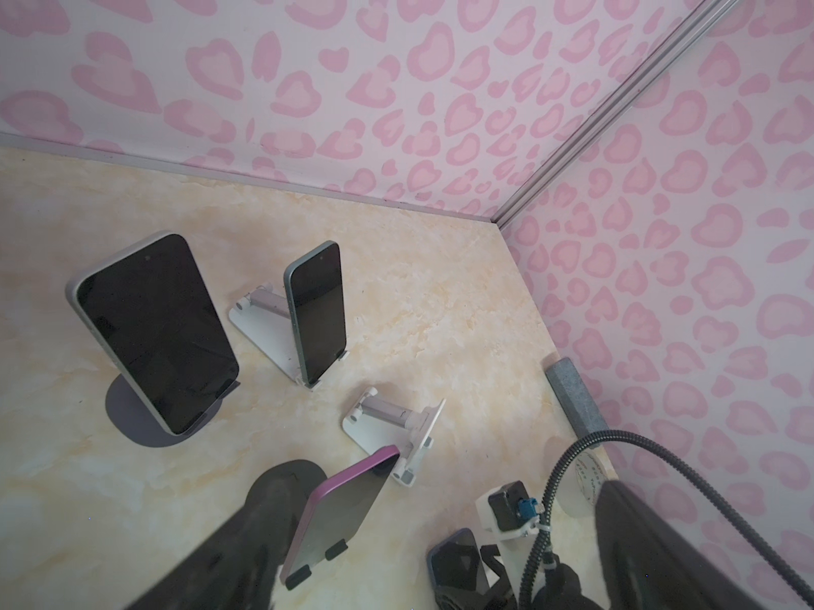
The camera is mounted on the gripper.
Which way, left or right, should the phone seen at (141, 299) be pushed, as seen from the camera, to bring it to the middle of the picture?
a) right
b) left
a
If I add a logo on one half, which half keeps it off the phone, left or right?
a) right
b) left
a
